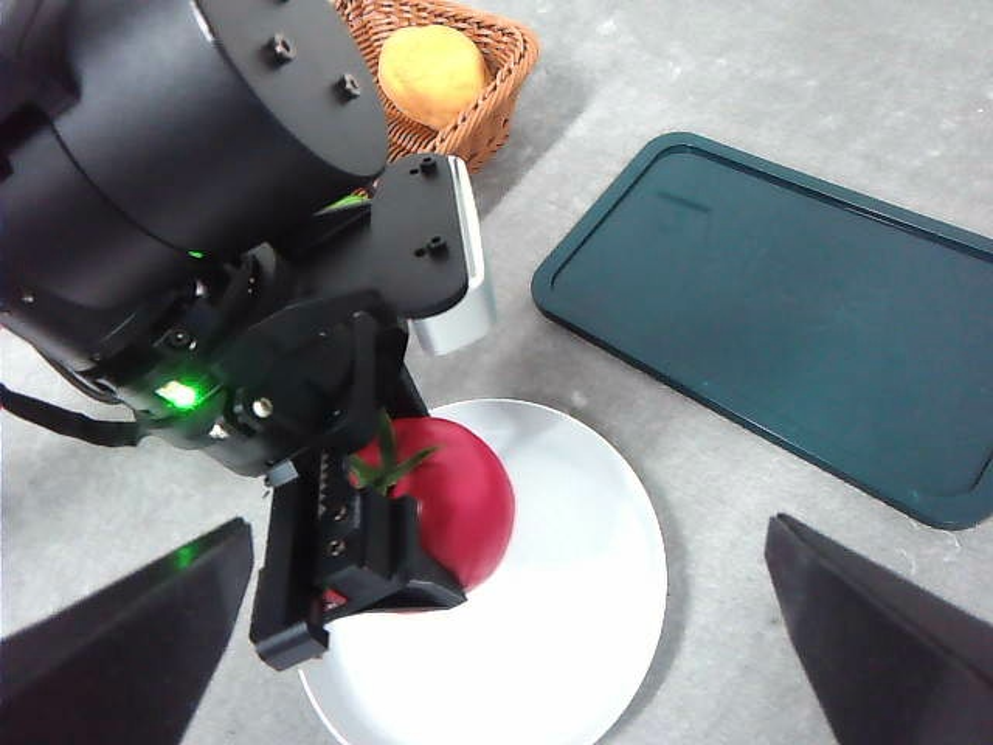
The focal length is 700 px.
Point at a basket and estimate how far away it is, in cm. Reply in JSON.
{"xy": [497, 79], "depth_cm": 44.8}
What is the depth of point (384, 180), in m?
0.213
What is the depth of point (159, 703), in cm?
9.6
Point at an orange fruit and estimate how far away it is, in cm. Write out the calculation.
Pixel: (432, 73)
Edge pixels: (395, 107), (466, 35)
Size in the image = sqrt((466 - 395)^2 + (107 - 35)^2) = 101 px
True size: about 6.7 cm
Depth = focal length * true size / size in the image = 700 * 6.7 / 101 = 46.4 cm
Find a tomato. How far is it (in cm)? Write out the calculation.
Pixel: (458, 497)
Edge pixels: (409, 417), (498, 563)
Size in the image = sqrt((498 - 409)^2 + (563 - 417)^2) = 171 px
True size: about 6.0 cm
Depth = focal length * true size / size in the image = 700 * 6.0 / 171 = 24.6 cm
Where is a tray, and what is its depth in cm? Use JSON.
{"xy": [776, 311], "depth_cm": 38.9}
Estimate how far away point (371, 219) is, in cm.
20.5
